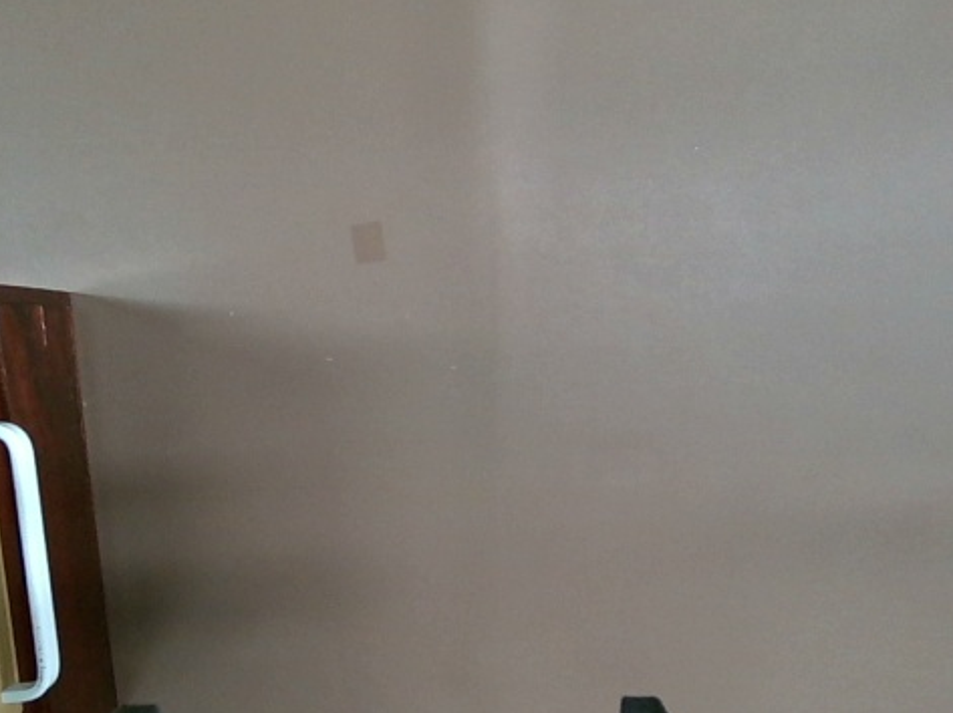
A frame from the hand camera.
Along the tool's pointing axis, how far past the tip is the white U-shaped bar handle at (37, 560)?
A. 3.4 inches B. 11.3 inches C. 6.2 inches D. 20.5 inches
B
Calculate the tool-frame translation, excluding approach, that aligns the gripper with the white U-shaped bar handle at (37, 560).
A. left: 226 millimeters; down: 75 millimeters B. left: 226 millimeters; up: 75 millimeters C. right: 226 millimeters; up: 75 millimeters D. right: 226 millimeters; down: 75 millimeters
A
